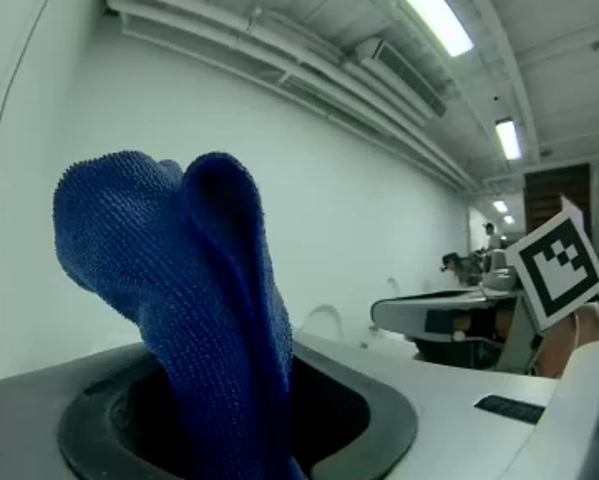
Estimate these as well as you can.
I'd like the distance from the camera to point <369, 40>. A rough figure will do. 173 centimetres from the camera.
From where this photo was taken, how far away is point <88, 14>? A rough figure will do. The depth is 78 centimetres.
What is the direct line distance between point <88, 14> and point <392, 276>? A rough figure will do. Straight line: 385 centimetres.
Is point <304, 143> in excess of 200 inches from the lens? Nope.
